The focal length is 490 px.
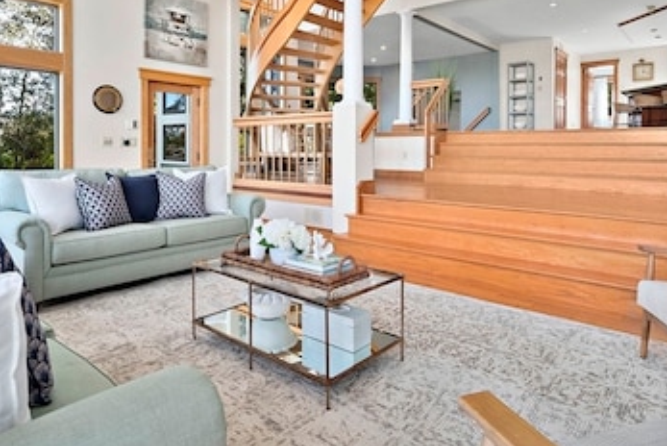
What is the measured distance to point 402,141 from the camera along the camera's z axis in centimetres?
652

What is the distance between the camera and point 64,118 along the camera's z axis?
4.86m

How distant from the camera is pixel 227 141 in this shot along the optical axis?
20.7 ft

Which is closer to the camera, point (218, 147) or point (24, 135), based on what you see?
point (24, 135)

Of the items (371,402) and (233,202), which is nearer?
(371,402)

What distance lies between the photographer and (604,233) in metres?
3.46

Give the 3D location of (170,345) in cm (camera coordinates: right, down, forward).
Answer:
(-90, 65, 282)

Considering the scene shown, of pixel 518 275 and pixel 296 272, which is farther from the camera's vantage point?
pixel 518 275

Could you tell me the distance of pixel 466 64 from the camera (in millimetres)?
10471

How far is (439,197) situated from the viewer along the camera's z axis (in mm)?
4579

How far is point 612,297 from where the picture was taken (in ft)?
10.2

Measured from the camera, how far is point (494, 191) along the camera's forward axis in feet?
15.6

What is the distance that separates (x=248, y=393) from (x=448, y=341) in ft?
3.88

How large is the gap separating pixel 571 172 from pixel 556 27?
5049 mm

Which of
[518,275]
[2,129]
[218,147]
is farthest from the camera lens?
[218,147]

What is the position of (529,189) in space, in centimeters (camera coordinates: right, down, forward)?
(191, -36, 472)

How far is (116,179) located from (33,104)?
157 cm

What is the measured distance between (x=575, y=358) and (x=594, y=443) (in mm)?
1581

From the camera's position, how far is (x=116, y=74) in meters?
5.14

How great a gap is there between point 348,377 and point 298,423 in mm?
394

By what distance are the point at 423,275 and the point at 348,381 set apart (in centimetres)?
173

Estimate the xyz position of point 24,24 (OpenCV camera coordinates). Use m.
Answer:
(-3.02, -1.96, 4.51)

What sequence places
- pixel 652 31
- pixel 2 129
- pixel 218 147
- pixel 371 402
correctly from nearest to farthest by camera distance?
1. pixel 371 402
2. pixel 2 129
3. pixel 218 147
4. pixel 652 31
